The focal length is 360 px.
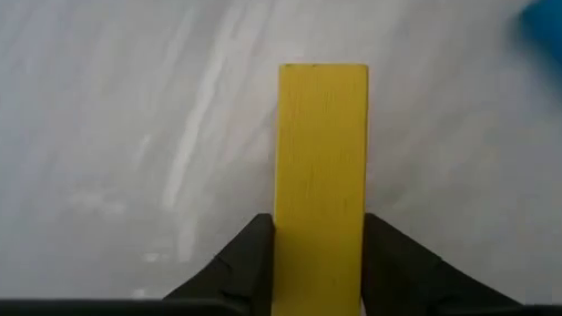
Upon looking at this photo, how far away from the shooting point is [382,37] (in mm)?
130

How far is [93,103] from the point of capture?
0.121 m

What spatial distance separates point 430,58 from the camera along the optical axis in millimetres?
131

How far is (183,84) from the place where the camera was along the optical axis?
123mm

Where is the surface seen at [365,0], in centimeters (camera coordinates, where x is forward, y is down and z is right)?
(13.1, -5.6, 3.0)

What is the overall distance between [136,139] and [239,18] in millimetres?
55

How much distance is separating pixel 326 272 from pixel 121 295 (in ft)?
0.236

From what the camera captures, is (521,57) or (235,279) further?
(521,57)

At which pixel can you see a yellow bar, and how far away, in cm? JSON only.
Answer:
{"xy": [323, 194], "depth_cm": 9.1}

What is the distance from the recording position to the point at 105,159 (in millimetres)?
119

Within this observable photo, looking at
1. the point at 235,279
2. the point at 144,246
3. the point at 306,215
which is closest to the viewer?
the point at 235,279

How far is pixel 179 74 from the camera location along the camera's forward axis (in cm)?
12.4

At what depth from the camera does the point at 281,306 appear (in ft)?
0.287

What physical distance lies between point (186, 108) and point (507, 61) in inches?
4.59

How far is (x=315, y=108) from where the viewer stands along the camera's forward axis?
92 mm

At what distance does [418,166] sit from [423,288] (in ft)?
0.225

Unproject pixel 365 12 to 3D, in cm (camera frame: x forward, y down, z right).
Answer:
(13.1, -5.2, 3.0)

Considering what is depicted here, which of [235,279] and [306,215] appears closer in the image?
[235,279]
